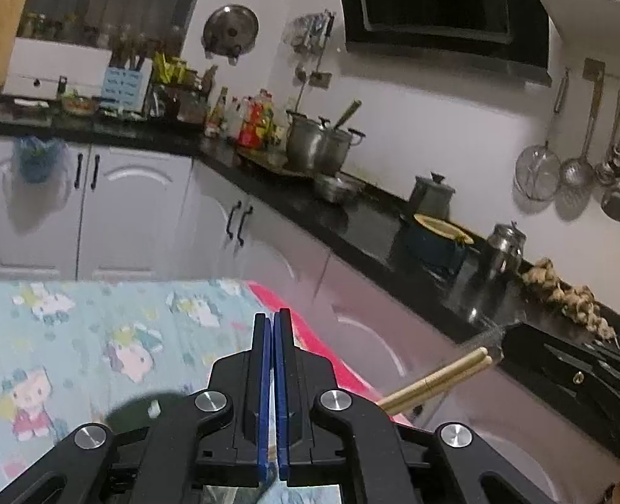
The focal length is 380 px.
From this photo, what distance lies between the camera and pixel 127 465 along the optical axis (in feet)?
0.20

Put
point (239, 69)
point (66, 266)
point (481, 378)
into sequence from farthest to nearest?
point (239, 69), point (66, 266), point (481, 378)

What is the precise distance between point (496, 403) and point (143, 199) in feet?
4.32

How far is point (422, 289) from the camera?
2.152ft

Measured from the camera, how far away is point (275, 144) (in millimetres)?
1733

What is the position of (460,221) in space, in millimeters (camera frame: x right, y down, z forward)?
(495, -95, 1187)

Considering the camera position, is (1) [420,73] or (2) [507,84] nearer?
(2) [507,84]

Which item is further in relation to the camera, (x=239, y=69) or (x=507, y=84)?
(x=239, y=69)

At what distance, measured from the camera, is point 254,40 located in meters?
1.81

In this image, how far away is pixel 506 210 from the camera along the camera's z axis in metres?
1.06

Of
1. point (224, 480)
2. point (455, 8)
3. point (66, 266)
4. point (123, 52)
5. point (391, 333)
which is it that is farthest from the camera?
point (123, 52)

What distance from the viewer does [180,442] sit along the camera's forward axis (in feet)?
0.21

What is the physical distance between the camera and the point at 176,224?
147.8 centimetres

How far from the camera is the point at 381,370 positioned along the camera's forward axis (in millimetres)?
732

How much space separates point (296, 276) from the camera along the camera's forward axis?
947 millimetres

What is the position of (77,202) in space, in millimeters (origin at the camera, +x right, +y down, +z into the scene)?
(-835, -176, 1194)

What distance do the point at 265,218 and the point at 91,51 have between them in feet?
4.16

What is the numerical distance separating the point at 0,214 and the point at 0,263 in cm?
20.7

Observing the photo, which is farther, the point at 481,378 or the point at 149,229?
the point at 149,229

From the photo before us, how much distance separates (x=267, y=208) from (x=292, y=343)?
0.96 metres

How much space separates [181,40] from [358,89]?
3.075 ft

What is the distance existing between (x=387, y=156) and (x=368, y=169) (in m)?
0.10

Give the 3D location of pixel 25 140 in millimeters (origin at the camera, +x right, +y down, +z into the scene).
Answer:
(-923, -361, 957)
